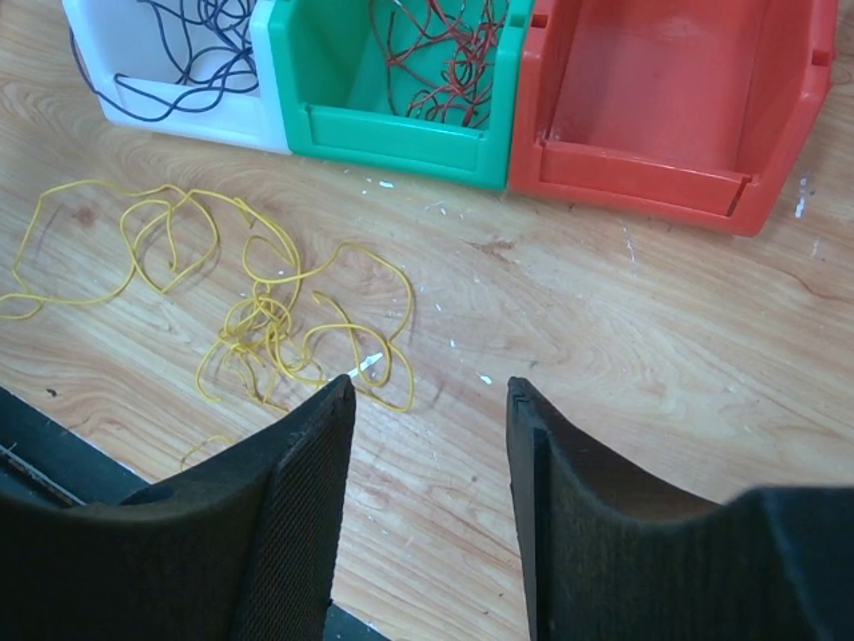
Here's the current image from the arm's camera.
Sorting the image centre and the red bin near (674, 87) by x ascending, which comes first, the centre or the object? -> The centre.
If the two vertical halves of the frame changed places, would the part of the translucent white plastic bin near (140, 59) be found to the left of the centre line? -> No.
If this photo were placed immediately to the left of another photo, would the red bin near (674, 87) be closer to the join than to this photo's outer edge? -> Yes.
